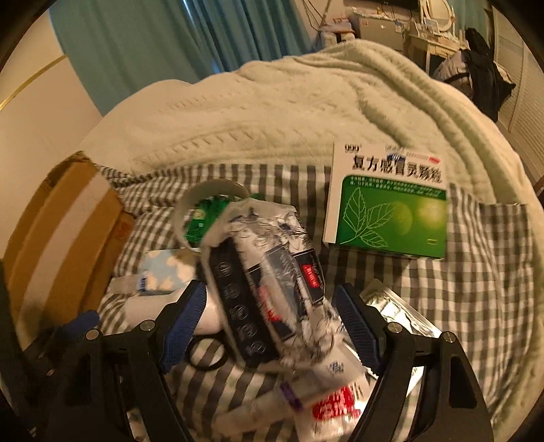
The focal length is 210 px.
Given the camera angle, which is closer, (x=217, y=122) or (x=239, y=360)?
(x=239, y=360)

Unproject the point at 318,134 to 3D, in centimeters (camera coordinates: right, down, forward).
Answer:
(5.7, -11.4, 23.2)

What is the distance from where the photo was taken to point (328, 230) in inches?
5.24

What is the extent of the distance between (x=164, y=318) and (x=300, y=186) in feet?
0.581

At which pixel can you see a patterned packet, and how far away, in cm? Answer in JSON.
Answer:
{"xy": [269, 289], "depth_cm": 11.8}

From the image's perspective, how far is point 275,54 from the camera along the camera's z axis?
5.163 feet

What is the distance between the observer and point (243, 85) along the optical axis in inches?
16.49

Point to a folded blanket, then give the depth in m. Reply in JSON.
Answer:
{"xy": [272, 119], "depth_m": 0.269}

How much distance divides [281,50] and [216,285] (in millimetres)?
2262

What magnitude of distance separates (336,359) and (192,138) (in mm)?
333

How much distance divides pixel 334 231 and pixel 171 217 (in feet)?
0.701

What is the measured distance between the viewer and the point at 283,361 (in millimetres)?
117

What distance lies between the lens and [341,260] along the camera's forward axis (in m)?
0.188

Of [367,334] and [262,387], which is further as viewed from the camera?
[262,387]

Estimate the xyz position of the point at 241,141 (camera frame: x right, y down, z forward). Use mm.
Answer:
(-39, -113, 257)

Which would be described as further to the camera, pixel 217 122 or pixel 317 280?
pixel 217 122

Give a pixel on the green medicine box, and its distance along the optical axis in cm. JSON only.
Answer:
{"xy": [388, 204], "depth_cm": 12.1}

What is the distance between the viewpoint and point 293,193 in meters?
0.217

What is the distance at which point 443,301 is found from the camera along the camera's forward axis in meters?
0.134

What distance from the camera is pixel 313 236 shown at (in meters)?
0.208
